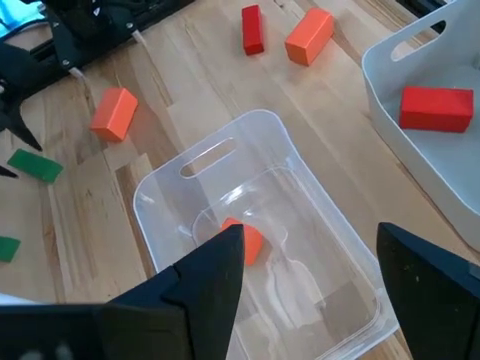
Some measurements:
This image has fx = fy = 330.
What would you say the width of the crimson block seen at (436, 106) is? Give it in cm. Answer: ~4.0 centimetres
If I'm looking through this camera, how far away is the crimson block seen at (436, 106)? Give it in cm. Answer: ~29.2 centimetres
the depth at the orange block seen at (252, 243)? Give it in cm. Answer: ~29.0 centimetres
